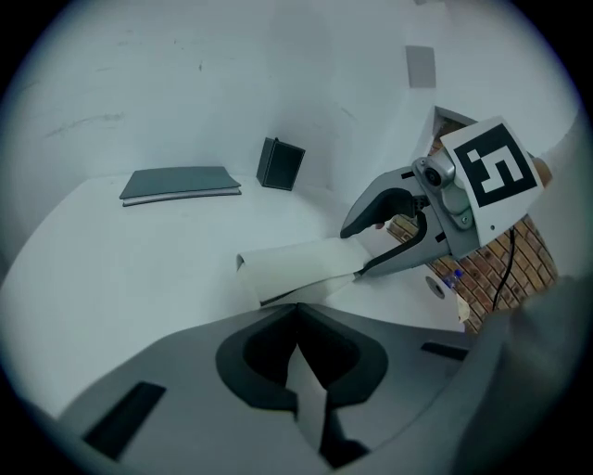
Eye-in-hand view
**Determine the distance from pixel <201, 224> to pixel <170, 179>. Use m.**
About 0.160 m.

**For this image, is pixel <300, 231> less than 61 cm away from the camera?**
Yep.

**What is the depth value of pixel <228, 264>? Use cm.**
About 14.4 cm.

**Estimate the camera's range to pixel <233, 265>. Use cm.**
About 14.6 cm.

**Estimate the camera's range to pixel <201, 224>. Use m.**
About 0.175 m.

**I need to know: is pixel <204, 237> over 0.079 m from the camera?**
Yep.

